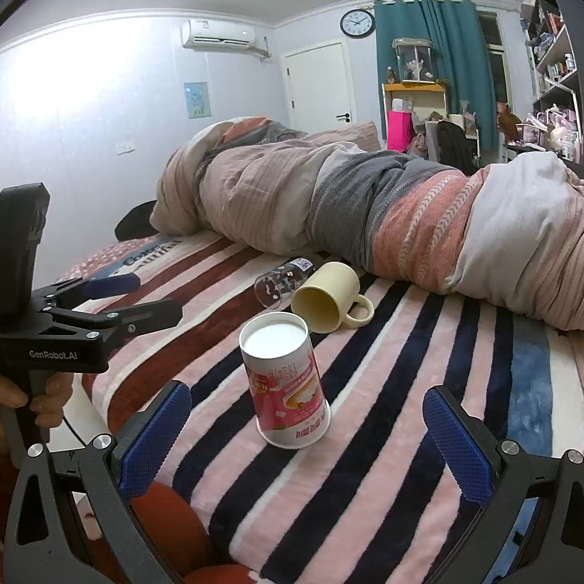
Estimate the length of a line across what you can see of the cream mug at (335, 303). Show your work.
Physical span ≈ 10.0 cm
Opposite edges: (310, 277), (358, 327)
Apparent span = √((358 − 310)² + (327 − 277)²) = 69 px
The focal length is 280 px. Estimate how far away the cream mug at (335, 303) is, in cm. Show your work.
Depth = focal length × physical span / apparent span = 280 × 10.0 / 69 = 40.6 cm
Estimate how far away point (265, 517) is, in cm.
19.2
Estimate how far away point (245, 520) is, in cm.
19.1
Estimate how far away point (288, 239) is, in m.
0.558
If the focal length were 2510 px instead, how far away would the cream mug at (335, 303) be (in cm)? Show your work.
Depth = focal length × physical span / apparent span = 2510 × 10.0 / 69 = 363.8 cm
